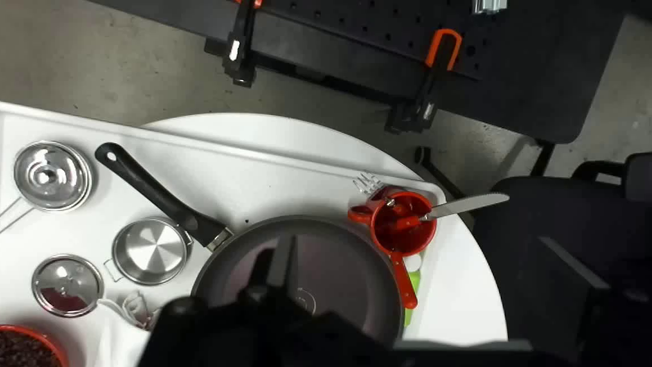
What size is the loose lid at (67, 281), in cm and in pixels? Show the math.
True size: about 9.1 cm
Opposite edges: (67, 255), (67, 317)
Apparent size = 317 - 255 = 62 px
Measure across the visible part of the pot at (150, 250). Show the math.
True size: about 10.5 cm
Opposite edges: (113, 239), (184, 266)
Apparent size = sqrt((184 - 113)^2 + (266 - 239)^2) = 76 px
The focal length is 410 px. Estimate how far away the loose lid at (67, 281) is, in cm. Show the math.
Distance from the camera = focal length * true size / apparent size = 410 * 9.1 / 62 = 60.2 cm
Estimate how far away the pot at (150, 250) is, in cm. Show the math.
Distance from the camera = focal length * true size / apparent size = 410 * 10.5 / 76 = 56.6 cm
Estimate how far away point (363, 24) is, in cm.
44.6
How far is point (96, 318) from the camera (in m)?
0.622
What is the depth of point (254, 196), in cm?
59.9
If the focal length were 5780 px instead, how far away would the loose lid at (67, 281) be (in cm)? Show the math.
Distance from the camera = focal length * true size / apparent size = 5780 * 9.1 / 62 = 848.4 cm
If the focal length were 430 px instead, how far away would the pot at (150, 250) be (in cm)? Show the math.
Distance from the camera = focal length * true size / apparent size = 430 * 10.5 / 76 = 59.4 cm
